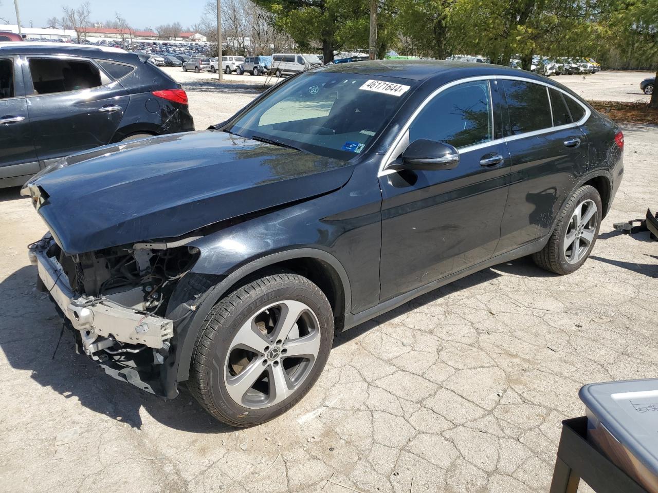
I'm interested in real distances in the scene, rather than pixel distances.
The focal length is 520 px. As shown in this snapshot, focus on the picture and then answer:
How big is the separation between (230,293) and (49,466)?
1172 mm

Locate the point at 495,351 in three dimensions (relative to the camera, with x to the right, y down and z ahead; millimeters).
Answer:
(1132, 714, 3504)

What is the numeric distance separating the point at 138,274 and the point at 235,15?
221ft

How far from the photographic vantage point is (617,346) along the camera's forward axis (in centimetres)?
359

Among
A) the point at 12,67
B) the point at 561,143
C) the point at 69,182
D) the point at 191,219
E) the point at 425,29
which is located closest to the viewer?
the point at 191,219

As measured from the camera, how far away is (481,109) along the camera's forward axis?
11.8 ft

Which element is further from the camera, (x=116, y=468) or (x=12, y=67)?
(x=12, y=67)

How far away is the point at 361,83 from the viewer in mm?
3557

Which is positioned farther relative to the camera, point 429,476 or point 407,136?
point 407,136

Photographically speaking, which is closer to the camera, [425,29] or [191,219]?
[191,219]

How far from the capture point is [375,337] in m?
3.61

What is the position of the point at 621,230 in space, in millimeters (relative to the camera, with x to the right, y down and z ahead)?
(3155, -174, 5562)

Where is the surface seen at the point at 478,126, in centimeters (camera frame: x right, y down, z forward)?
(103, -83, 356)

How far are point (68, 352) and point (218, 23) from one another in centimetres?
3278

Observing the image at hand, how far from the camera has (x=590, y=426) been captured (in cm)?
138

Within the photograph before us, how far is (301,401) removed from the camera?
295 cm

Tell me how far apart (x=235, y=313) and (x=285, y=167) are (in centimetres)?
90

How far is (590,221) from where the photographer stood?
4.68m

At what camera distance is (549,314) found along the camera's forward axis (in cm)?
403

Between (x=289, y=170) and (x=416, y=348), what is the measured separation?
152 centimetres

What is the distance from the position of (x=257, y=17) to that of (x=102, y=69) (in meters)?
50.7

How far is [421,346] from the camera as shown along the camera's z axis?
11.5 feet

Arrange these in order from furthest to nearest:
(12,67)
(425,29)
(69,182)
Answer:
(425,29) > (12,67) > (69,182)
